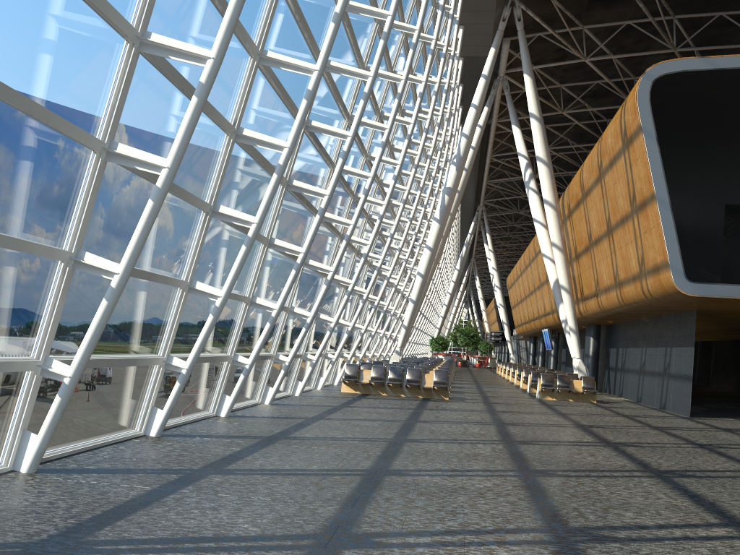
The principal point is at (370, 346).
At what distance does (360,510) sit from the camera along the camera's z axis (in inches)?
224

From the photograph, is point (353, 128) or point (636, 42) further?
point (636, 42)

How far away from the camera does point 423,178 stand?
2199cm

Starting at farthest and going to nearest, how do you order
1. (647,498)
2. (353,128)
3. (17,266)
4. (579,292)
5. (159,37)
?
1. (579,292)
2. (353,128)
3. (647,498)
4. (159,37)
5. (17,266)

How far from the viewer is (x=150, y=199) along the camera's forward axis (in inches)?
242

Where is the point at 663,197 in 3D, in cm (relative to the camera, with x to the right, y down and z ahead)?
(676, -343, 1466)

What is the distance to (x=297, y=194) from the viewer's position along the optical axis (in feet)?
40.4

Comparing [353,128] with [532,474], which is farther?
[353,128]

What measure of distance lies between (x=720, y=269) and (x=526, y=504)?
17.1m

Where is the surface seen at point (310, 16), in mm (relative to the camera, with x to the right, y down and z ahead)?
(-971, -5371, 10379)

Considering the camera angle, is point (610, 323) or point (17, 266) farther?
point (610, 323)

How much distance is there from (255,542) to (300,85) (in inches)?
340

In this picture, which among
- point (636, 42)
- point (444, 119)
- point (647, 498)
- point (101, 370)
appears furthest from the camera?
point (636, 42)

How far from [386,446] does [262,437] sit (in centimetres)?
185

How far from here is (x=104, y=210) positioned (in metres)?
6.67

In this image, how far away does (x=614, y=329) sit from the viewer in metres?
27.4

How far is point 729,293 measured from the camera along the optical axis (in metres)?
14.5

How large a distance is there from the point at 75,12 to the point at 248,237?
3.74 m

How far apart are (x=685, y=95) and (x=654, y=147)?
2546 mm

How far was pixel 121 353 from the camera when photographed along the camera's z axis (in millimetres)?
7935

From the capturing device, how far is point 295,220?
1299cm

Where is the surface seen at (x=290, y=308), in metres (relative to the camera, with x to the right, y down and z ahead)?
(-1.80, -0.85, 14.33)

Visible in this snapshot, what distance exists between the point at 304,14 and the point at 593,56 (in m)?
28.6
